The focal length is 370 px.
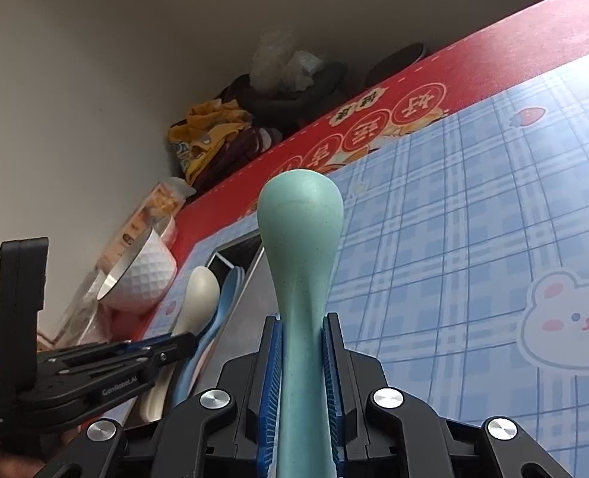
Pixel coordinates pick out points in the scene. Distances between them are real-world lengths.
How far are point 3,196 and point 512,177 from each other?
0.963 meters

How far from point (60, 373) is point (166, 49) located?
4.308ft

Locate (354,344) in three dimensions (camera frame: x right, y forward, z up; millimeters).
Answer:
(34, 201, -60)

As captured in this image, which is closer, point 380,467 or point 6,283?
point 380,467

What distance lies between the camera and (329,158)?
0.425 meters

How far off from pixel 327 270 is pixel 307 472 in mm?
71

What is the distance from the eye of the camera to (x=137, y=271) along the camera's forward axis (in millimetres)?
478

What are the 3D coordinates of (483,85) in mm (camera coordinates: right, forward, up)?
(176, 290, 145)

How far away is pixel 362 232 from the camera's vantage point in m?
0.273

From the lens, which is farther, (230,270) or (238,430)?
(230,270)

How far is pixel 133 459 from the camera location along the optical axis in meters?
0.062

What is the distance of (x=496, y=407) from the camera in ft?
0.391

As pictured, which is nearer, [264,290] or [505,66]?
[264,290]

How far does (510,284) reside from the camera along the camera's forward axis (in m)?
0.152

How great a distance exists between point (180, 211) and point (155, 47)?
0.730 m

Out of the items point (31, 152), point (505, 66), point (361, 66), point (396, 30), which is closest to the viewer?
point (505, 66)

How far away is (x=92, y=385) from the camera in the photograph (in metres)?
0.158

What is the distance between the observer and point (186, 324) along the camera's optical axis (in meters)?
0.283

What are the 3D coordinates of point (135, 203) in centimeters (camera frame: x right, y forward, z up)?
(-44.5, 95.4, 10.1)

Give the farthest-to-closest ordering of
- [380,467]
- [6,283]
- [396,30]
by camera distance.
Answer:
[396,30] → [6,283] → [380,467]

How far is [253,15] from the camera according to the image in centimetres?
110.5

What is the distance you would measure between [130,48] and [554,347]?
1352 millimetres

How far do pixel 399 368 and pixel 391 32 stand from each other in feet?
3.735
